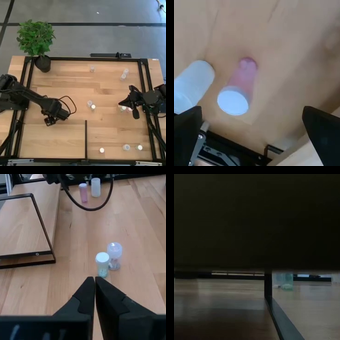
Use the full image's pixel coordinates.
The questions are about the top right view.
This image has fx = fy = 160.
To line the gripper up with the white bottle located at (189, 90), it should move 6cm to the left and 0cm up.
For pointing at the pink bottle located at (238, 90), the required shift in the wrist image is up.
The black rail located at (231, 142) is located 18cm from the end effector's fingertips.
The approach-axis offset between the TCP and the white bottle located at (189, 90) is 4cm.
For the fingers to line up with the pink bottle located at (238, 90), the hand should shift 1cm to the left.
